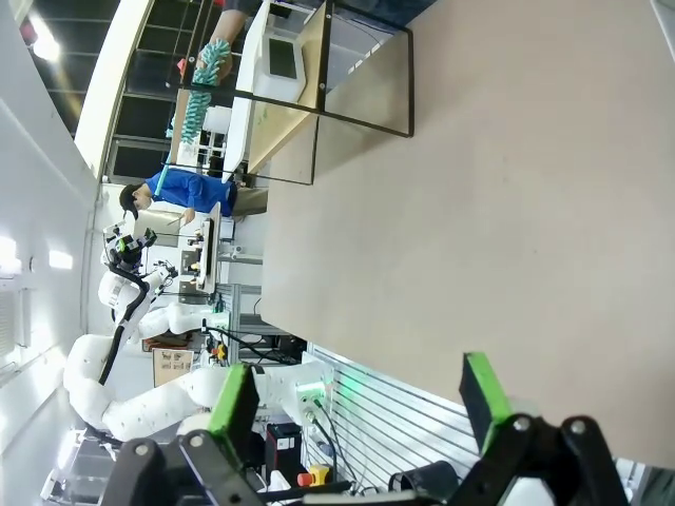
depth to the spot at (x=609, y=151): 11 inches
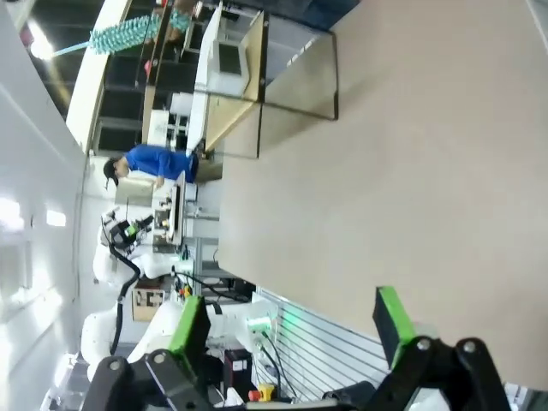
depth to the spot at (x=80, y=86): 160 inches
